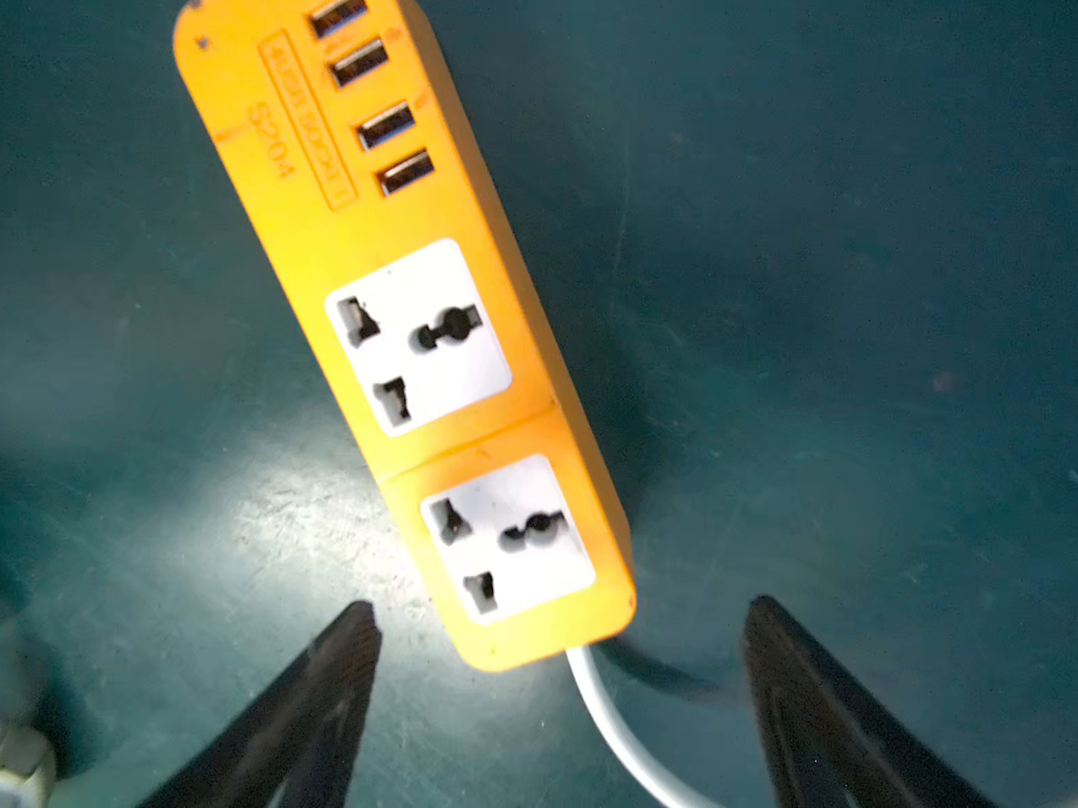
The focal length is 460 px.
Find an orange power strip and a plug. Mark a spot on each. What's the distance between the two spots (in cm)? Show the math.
Orange power strip: at (316, 76), depth ≈ 9.3 cm
Plug: at (411, 320), depth ≈ 10.4 cm
Offset across the image ≈ 4.7 cm
Depth offset = 10.4 - 9.3 = 1.1 cm
Straight-line distance = √(offset across the image² + depth offset²) = √(4.7² + 1.1²) = 4.8 cm
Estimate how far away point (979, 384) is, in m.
0.126
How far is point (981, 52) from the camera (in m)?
0.113
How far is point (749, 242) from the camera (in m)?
0.125
